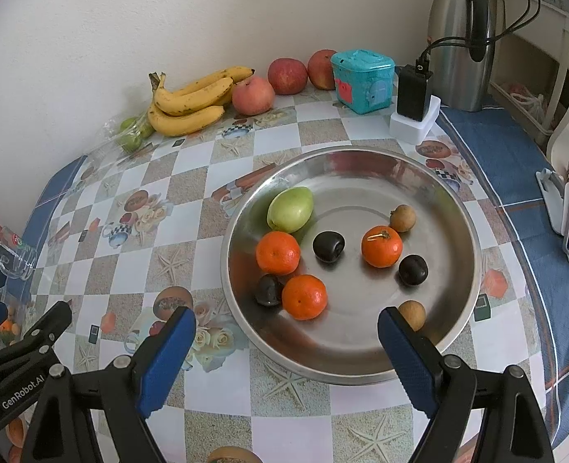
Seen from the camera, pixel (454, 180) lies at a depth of 0.26 m.
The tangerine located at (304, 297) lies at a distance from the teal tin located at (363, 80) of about 0.31 m.
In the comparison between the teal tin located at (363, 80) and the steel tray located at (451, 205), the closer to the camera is the steel tray.
